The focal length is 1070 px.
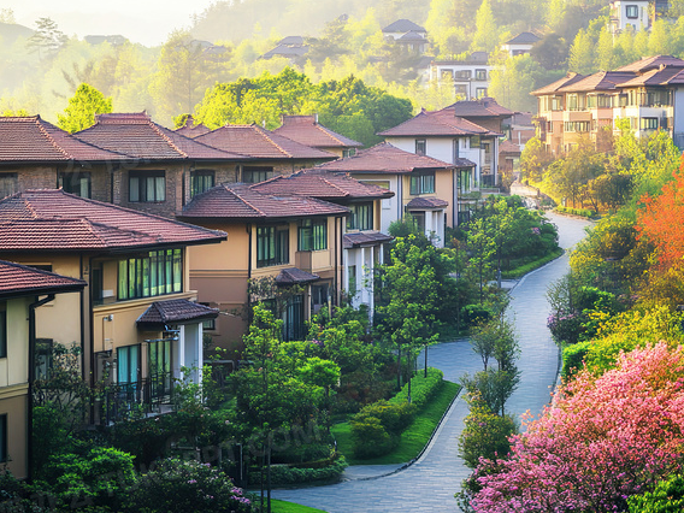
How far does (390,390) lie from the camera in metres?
41.7

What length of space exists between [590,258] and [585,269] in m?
0.96

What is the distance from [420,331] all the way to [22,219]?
2454 centimetres

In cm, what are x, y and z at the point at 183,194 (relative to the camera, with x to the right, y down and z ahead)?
(-636, -249, 4347)

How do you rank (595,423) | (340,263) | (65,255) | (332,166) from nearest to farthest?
(595,423)
(65,255)
(340,263)
(332,166)

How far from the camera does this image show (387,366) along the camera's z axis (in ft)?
145

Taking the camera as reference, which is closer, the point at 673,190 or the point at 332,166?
the point at 673,190

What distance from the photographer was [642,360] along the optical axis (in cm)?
2819

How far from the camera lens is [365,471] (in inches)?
1333

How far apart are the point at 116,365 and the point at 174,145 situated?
14.6 meters

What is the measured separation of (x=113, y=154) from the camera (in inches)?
1587

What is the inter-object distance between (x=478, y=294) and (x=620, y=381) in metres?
28.3

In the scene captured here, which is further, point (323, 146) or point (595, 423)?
point (323, 146)

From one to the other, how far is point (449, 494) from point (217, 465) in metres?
6.82

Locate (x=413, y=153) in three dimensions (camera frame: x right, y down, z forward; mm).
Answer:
(4926, -7078, 73752)

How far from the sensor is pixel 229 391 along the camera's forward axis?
113 ft

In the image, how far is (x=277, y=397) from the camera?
102ft

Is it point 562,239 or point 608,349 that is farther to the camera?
point 562,239

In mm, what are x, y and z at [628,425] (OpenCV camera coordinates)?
(6621, 3918, 24673)

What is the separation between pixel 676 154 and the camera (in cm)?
7449

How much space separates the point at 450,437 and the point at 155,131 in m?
17.8

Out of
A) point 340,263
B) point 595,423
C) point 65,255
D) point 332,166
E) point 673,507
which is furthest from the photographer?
point 332,166

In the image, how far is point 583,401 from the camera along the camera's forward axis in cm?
2617
